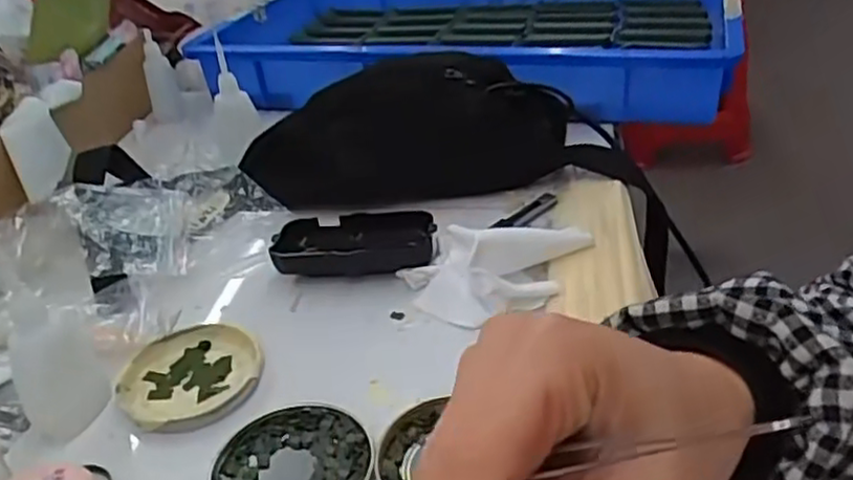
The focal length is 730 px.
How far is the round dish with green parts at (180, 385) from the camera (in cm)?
42.3
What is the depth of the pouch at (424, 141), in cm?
59.4
